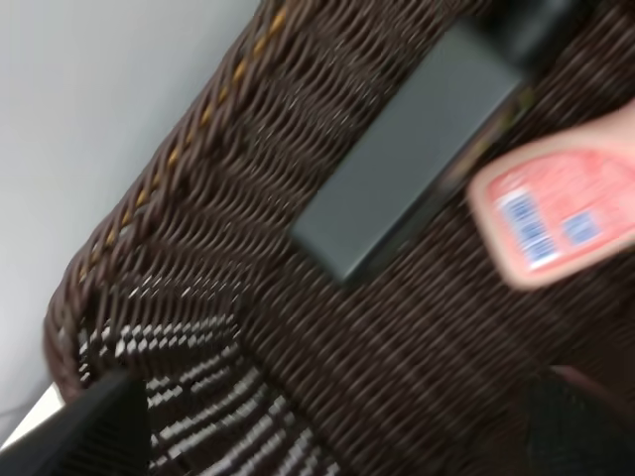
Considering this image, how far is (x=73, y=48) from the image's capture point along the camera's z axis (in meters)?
0.227

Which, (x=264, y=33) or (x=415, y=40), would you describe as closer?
(x=264, y=33)

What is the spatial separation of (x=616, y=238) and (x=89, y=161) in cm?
22.1

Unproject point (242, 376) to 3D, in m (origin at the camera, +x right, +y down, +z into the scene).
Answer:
(-0.038, 0.071, 0.304)

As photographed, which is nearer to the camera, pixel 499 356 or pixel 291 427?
pixel 499 356

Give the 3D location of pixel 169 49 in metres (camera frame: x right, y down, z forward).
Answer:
(-0.063, -0.079, 0.258)

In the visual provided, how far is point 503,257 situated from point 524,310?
4.0 cm

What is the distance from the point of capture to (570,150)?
23.1cm

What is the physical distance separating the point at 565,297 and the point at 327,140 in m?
0.122

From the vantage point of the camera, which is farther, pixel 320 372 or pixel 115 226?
pixel 320 372

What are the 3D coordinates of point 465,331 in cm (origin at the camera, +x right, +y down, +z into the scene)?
(6.7, 4.4, 27.5)

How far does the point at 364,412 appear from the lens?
29.3 cm

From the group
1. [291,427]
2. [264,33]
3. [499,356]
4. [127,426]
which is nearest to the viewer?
[127,426]

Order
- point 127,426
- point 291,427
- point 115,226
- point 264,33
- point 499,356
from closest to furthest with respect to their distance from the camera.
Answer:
point 127,426 < point 264,33 < point 115,226 < point 499,356 < point 291,427

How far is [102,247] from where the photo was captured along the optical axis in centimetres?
23.8

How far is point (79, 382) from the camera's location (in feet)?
0.796

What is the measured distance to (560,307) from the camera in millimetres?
261

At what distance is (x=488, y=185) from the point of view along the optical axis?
0.793ft

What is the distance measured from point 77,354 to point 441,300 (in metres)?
0.158

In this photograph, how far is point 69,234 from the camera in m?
0.302

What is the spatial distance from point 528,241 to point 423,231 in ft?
0.181

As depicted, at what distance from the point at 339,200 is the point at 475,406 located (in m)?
0.119

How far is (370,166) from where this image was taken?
0.226 meters
